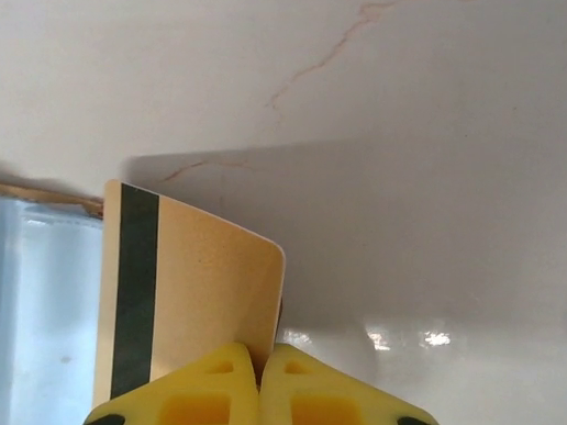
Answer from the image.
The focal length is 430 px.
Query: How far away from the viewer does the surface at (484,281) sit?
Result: 4.3 inches
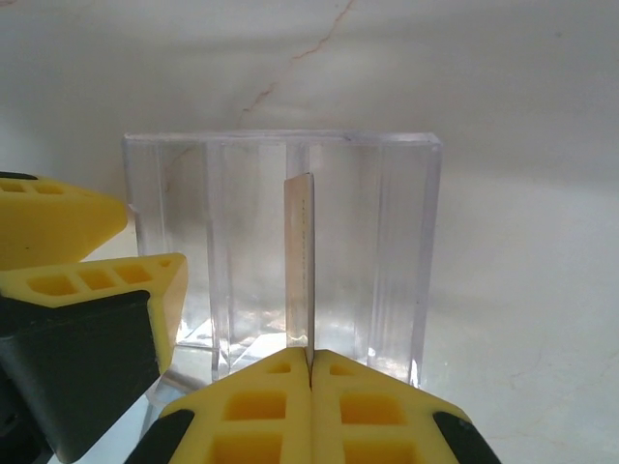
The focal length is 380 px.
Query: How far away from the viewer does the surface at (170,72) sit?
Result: 6.4 inches
